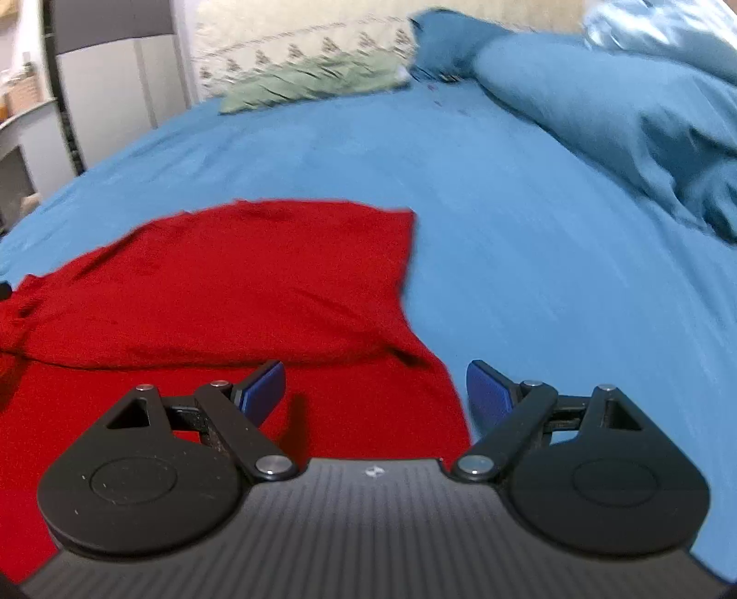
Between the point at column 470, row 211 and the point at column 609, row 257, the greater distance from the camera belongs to the point at column 470, row 211.
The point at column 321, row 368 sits 17 cm from the camera.
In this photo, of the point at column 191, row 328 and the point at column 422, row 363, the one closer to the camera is the point at column 422, row 363.
